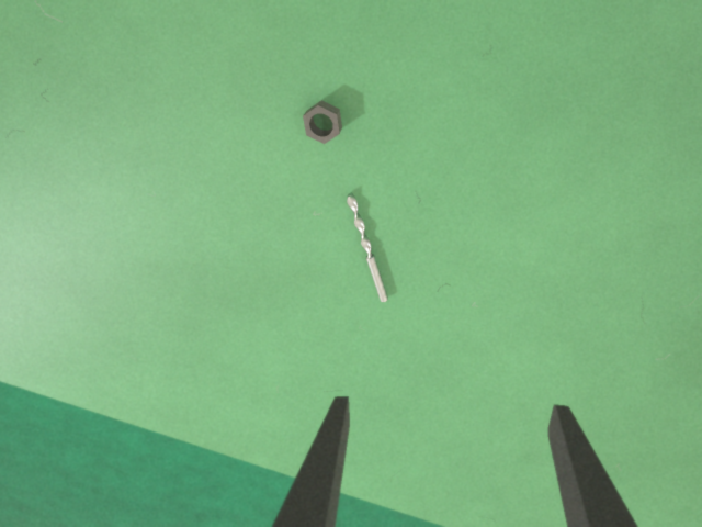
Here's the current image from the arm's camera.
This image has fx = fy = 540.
The surface at (274,251) on the left side of the tool? (yes/no)
Answer: yes
left or right of the gripper, the surface at (140,362)?
Answer: left
How far do I shift left or right to line up with the nut, in inches? Roughly is fine.
Answer: 2 inches left
Measure how far the drill bit is from the gripper's fingertips. (in inches) Roughly is fine.
Answer: 4 inches
